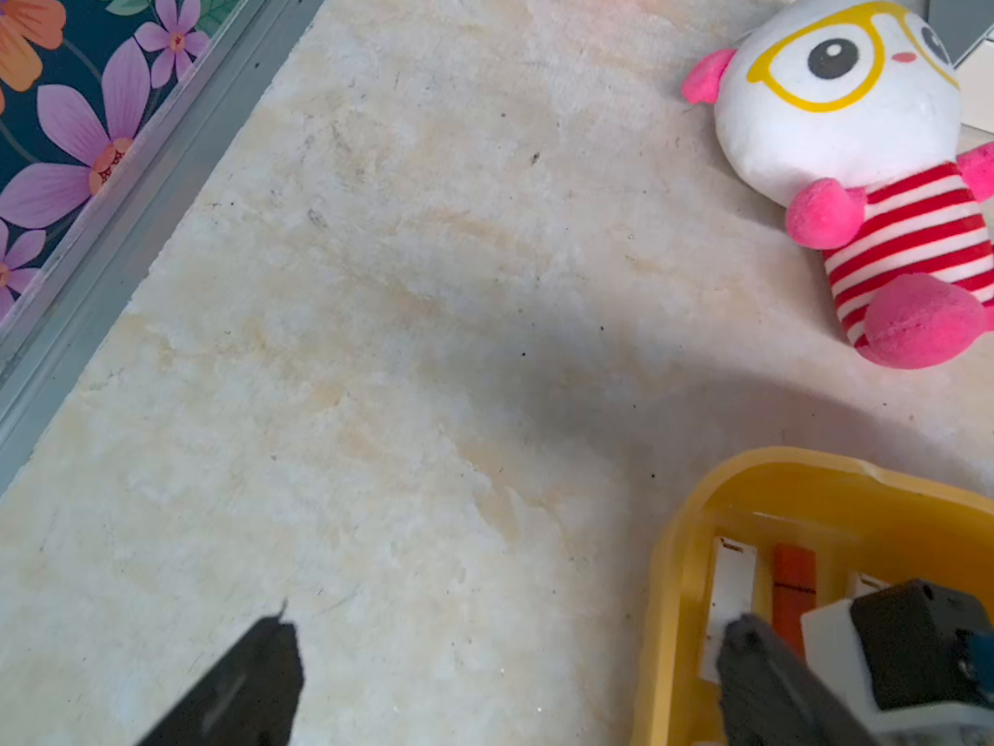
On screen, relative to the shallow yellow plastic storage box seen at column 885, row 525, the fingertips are lower.
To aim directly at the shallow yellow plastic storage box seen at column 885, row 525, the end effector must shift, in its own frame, down.
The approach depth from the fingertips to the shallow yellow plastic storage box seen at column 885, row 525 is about 13.0 cm.
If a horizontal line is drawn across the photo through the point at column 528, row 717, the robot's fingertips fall above it.
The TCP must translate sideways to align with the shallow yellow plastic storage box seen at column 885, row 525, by 16.2 cm to the right.
